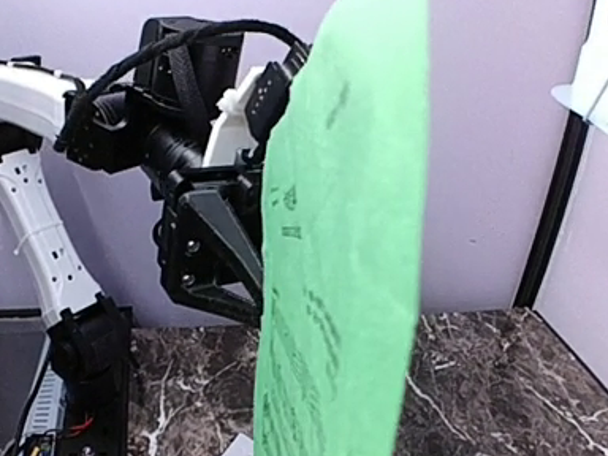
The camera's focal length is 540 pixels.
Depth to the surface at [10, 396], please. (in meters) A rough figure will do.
~0.60 meters.
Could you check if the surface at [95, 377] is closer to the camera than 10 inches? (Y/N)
N.
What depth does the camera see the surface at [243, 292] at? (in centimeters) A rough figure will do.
~53 centimeters.
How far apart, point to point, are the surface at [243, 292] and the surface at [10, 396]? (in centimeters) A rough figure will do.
~35 centimeters.
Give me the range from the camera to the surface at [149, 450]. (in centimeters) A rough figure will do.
~57 centimeters.
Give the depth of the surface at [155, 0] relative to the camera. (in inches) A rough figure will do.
~25 inches.
